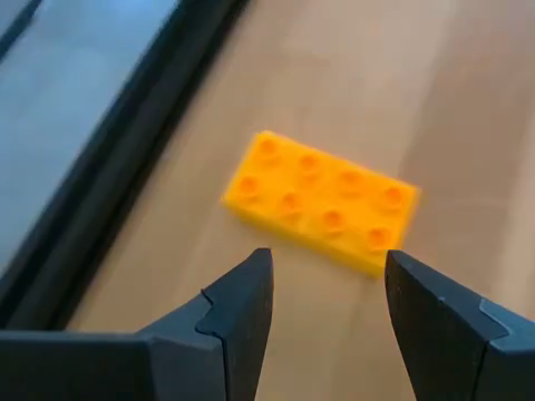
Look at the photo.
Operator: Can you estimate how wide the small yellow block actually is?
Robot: About 35 millimeters.
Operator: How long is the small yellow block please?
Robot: About 67 millimeters.
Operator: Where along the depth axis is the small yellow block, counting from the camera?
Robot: About 136 millimeters.
